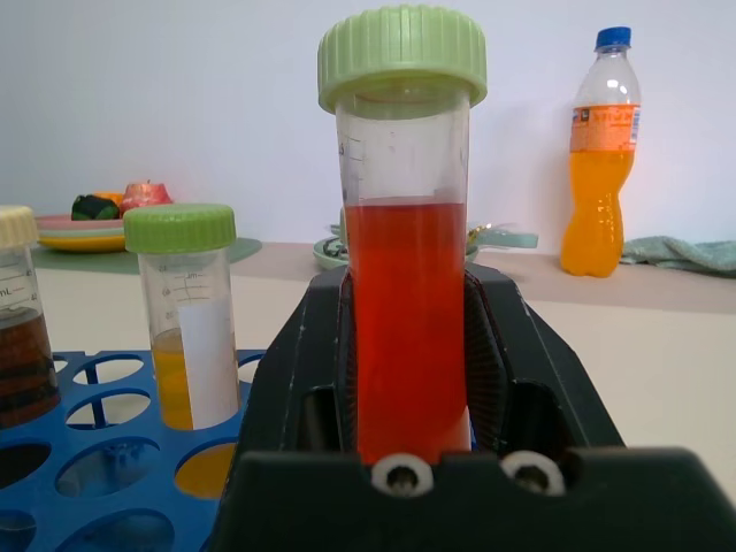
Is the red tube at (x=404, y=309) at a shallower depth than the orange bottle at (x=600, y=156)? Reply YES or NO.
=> YES.
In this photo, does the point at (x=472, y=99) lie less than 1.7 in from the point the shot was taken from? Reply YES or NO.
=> NO.
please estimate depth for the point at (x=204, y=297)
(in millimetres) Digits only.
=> 140
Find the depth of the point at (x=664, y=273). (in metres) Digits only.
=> 0.504
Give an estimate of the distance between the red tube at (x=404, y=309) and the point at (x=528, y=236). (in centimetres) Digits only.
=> 37.8
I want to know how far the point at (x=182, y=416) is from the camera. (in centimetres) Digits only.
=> 14.6
